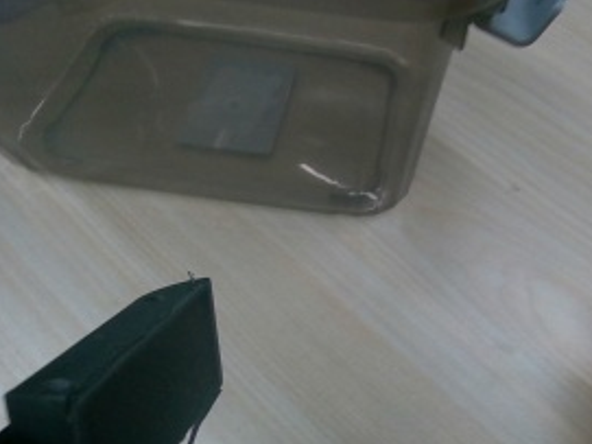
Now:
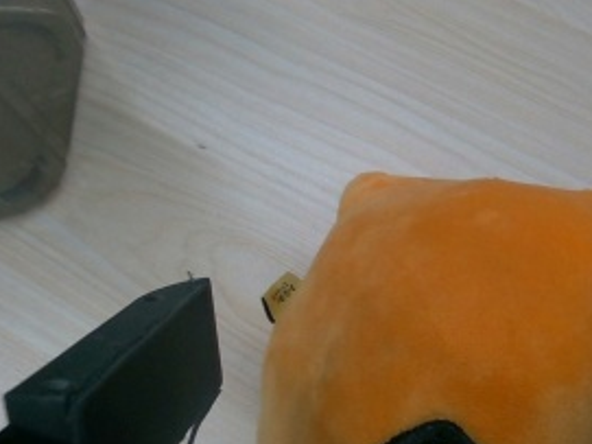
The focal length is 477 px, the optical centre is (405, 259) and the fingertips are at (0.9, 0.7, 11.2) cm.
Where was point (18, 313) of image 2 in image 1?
[364, 300]
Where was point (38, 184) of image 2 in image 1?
[383, 192]
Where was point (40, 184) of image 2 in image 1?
[384, 192]
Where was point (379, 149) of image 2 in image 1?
out of view
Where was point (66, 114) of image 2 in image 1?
[413, 139]
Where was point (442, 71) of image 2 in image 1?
out of view
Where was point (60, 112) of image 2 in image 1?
[405, 134]
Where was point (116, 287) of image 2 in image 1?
[445, 295]
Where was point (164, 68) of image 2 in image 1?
[481, 117]
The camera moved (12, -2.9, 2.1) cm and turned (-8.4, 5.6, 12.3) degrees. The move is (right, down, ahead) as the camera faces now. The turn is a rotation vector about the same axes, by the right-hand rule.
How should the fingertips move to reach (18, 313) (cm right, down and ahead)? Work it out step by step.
In image 1: (364, 300)
Lens distortion: small
Without the rotation = (364, 300) rotated by (8.4, -5.6, -12.3) degrees = (319, 243)
Disparity in x = 319 - 18 = 301 px
Pixels from centre = 319 - 405 = -86 px
Depth = (focal length * move right - pixels from centre * move ahead) / disparity = (477 * 12 - (-86) * 2.1) / 301 = (5724 - (-180.6)) / 301 = 5904.6 / 301 = 19.6 cm
Right of the camera: about -16.1 cm
Down from the camera: about 2.2 cm
Offset = (right, down, depth) - fingertips = (-16.1, 2.2, 19.6) - (0.9, 0.7, 11.2) = (-17.0, 1.5, 8.4) cm
Between the fingers? no
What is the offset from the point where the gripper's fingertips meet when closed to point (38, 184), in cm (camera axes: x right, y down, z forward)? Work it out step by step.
In image 1: (383, 192)
Lens distortion: small
Without the rotation = (383, 192) rotated by (8.4, -5.6, -12.3) degrees = (313, 130)
Disparity in x = 313 - 38 = 275 px
Pixels from centre = 313 - 405 = -92 px
Depth = (focal length * move right - pixels from centre * move ahead) / disparity = (477 * 12 - (-92) * 2.1) / 275 = (5724 - (-193.2)) / 275 = 5917.2 / 275 = 21.5 cm
Right of the camera: about -16.8 cm
Down from the camera: about -3.4 cm
Offset = (right, down, depth) - fingertips = (-16.8, -3.4, 21.5) - (0.9, 0.7, 11.2) = (-17.7, -4.1, 10.3) cm
Between the fingers? no
